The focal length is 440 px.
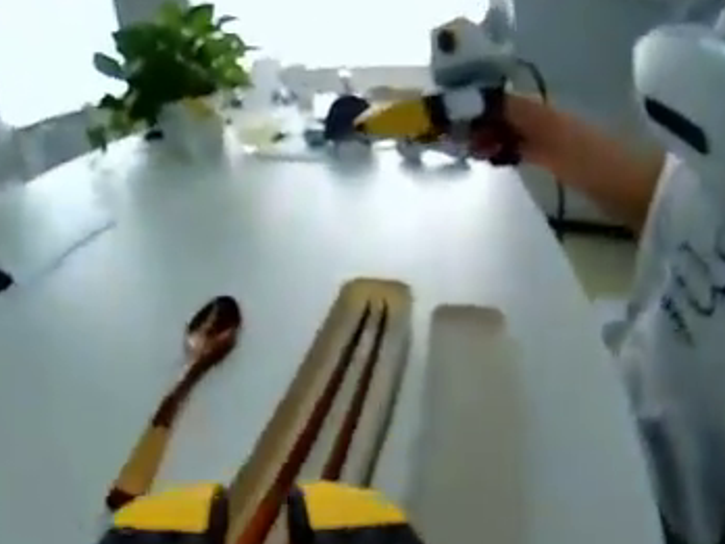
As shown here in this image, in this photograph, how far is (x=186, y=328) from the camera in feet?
1.010

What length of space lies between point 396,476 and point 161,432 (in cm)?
12.6

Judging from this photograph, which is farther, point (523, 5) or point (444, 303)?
point (523, 5)

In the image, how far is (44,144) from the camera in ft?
7.698

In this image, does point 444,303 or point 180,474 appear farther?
point 444,303

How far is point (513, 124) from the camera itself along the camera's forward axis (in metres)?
0.370

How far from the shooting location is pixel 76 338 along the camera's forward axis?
293 mm

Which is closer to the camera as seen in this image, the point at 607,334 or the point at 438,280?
the point at 438,280

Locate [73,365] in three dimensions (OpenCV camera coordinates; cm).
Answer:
(-20.7, 6.9, 26.2)

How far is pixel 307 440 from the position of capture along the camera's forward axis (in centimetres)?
21.3

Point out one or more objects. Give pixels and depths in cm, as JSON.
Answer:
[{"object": "cutlery case", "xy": [336, 403], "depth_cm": 24.0}]

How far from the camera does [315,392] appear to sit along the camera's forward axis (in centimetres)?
24.7

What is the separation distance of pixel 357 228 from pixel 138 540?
0.424 metres

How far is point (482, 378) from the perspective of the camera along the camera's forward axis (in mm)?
259

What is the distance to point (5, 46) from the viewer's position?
96.92 inches

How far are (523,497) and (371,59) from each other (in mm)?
2443

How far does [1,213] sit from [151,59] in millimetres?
474

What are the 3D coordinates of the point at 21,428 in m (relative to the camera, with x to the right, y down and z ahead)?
(-0.210, 0.100, 0.200)
